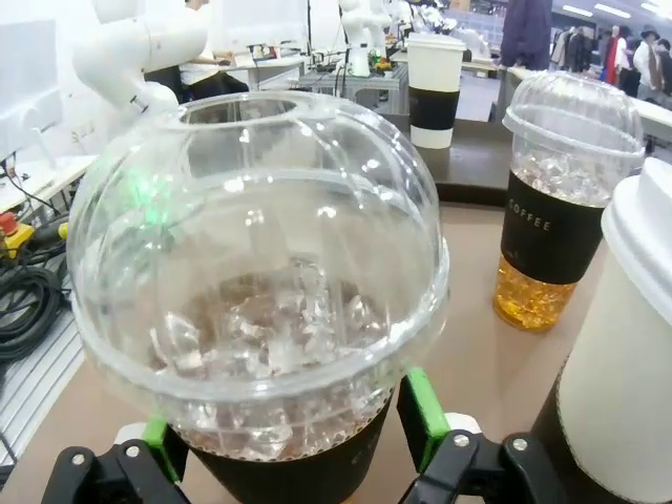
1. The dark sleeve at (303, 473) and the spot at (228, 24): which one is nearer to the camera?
the dark sleeve at (303, 473)
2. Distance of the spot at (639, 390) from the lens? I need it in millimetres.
about 64 millimetres
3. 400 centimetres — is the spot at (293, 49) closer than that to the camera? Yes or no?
yes
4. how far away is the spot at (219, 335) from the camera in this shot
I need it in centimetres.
about 7.5 centimetres
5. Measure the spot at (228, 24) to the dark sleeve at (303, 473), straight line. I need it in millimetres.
about 2312 millimetres
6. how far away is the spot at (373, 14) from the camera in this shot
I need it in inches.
about 77.1 inches
